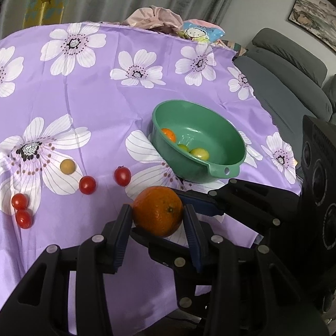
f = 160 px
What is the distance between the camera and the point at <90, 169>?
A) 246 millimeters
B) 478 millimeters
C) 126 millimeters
A) 246 millimeters

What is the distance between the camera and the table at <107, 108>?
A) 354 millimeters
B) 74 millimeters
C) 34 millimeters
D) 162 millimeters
A) 354 millimeters

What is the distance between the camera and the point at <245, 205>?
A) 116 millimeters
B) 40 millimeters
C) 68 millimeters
A) 116 millimeters

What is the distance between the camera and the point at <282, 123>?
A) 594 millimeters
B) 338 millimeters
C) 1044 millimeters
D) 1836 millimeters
A) 594 millimeters

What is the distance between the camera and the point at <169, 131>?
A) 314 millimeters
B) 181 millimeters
A) 314 millimeters

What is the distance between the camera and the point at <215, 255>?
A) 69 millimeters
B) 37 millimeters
A) 69 millimeters

